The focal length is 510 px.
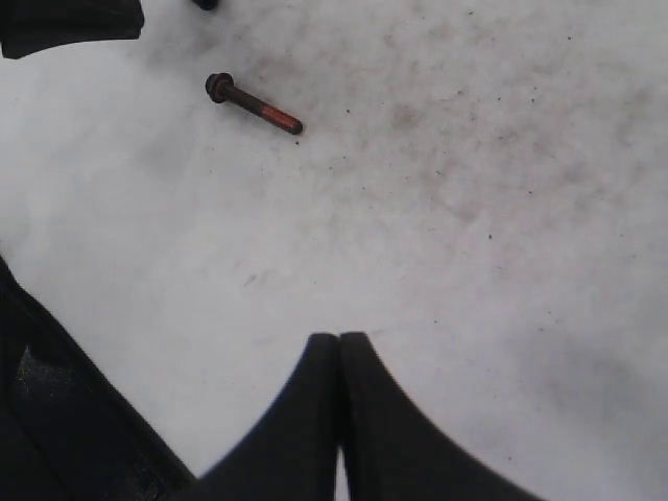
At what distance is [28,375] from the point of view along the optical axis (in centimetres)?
38.8

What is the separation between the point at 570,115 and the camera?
0.821 feet

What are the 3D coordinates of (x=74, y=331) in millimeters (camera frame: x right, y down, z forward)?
(-192, 75, 378)

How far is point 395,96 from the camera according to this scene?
0.29m

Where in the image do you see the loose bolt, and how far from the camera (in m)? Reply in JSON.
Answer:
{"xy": [253, 102], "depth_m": 0.325}

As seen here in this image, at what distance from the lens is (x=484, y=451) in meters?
0.25

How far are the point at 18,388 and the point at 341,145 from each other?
31.1cm

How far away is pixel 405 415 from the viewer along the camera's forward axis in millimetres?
81

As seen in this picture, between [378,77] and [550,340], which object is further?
[378,77]

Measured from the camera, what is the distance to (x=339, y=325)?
0.29 metres

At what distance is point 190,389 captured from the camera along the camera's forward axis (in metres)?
0.33

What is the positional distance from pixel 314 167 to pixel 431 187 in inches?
2.90

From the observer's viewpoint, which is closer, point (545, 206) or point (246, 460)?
point (246, 460)

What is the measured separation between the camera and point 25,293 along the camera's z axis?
406mm

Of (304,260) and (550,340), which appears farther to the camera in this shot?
(304,260)

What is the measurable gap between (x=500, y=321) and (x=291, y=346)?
119 mm

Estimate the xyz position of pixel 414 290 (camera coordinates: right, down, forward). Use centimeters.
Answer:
(4.1, 3.3, 27.2)

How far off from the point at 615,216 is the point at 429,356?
111 millimetres
